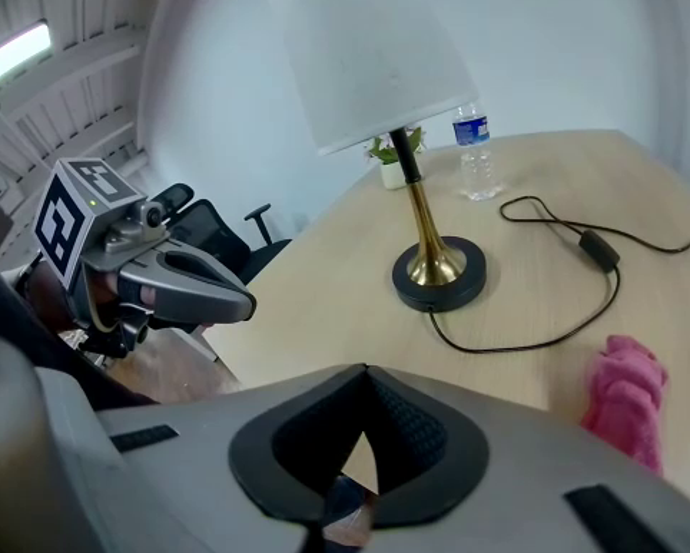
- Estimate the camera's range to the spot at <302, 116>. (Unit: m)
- 1.018 m
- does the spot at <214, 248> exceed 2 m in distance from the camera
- no
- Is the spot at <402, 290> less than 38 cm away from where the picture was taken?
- yes
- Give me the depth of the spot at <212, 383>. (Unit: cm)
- 144.5 cm
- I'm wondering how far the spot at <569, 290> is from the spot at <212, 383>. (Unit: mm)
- 1954 mm
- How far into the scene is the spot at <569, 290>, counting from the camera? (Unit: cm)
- 17.4 cm
